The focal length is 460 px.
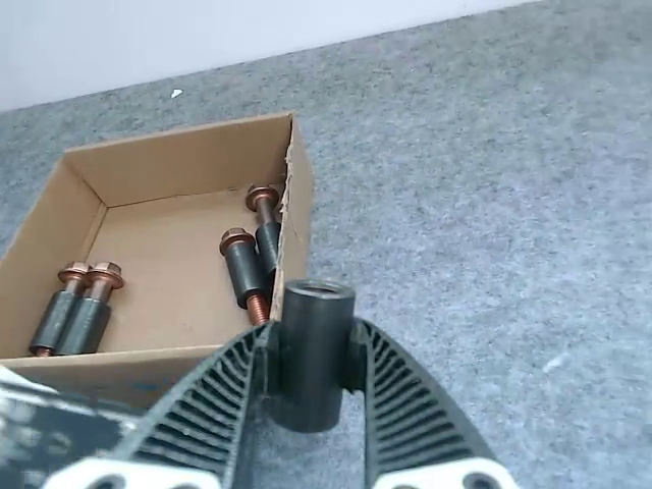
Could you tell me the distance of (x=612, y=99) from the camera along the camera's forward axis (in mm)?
298

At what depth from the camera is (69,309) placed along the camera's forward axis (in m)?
0.261

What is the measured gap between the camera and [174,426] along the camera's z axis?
8.3 centimetres

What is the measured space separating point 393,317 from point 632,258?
0.120 metres

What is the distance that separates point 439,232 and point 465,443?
0.613 ft

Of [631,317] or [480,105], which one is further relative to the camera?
[480,105]

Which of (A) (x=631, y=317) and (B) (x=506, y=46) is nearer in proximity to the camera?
(A) (x=631, y=317)

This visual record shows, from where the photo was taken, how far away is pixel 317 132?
0.341 m

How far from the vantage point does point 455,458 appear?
79 mm

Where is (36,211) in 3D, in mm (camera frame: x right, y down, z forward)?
(-176, -20, 270)

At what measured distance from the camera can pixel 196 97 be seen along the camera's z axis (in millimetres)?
408

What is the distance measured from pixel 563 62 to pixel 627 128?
82 mm

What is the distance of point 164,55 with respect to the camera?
1.390ft

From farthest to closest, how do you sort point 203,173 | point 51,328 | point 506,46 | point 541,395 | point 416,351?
point 506,46 → point 203,173 → point 51,328 → point 416,351 → point 541,395

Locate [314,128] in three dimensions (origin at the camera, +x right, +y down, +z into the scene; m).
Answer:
(-0.018, -0.087, 0.345)

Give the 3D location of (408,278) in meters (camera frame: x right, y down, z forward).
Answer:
(0.038, 0.018, 0.245)

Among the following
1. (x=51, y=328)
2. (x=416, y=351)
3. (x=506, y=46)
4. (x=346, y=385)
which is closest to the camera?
(x=346, y=385)

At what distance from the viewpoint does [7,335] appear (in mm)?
240

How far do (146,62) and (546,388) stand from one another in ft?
1.386

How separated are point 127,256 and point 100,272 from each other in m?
0.030

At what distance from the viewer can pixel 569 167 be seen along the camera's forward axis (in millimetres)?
270

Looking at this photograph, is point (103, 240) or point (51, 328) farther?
point (103, 240)

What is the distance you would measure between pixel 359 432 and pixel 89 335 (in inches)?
6.09
